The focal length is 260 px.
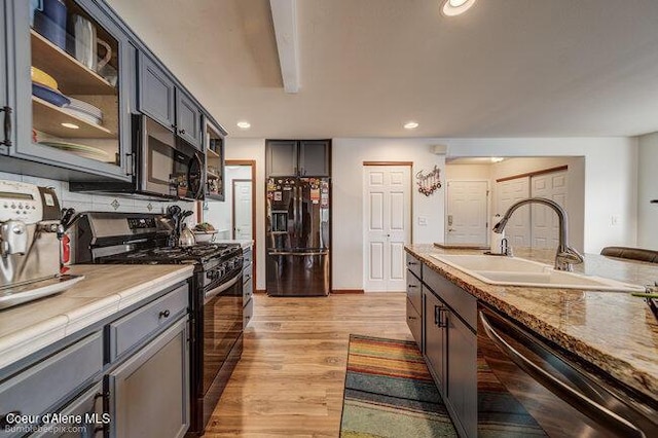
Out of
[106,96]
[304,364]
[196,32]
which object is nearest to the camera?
[106,96]

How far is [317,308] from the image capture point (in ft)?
11.0

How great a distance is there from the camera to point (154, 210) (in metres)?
2.21

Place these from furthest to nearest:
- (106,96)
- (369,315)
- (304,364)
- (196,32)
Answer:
(369,315)
(304,364)
(196,32)
(106,96)

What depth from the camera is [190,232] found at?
218cm

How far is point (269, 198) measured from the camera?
3.80 m

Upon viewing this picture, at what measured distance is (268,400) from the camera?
5.59 ft

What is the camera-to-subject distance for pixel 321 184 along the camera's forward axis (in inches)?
152

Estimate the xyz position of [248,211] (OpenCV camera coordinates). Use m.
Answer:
(-1.63, -0.16, 5.32)

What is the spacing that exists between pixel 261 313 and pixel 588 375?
3.08 meters

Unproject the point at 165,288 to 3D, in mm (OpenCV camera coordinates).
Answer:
(-712, 301, 1146)

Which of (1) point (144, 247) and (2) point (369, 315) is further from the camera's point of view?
(2) point (369, 315)

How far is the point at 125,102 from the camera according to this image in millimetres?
1396

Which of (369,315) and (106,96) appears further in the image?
(369,315)

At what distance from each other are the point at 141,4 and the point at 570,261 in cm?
260

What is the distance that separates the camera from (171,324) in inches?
47.5

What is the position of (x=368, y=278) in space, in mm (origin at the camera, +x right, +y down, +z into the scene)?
(619, 924, 4125)

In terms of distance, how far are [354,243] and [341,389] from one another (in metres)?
2.39

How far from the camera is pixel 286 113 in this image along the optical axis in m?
3.03

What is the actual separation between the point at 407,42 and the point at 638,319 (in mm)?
1849

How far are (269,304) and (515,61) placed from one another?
3.56 m

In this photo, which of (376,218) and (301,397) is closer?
(301,397)

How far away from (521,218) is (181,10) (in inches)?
237
